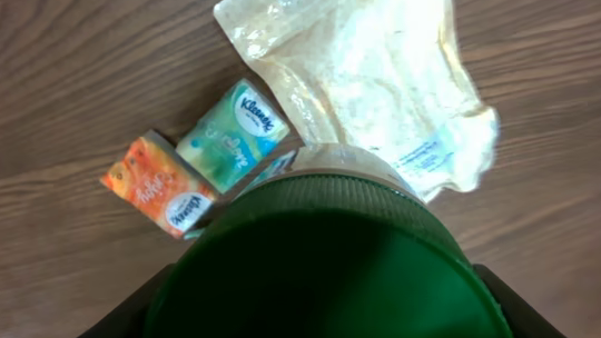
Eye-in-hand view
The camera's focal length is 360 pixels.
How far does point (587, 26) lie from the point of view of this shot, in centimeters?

Roughly 29 centimeters.

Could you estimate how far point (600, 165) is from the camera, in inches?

Roughly 13 inches from the viewpoint.

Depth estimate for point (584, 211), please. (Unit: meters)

0.34 meters from the camera.

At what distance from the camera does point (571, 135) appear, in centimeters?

32 centimeters.

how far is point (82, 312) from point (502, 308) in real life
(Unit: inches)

That's roughly 15 inches.

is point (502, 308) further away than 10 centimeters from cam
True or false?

False.

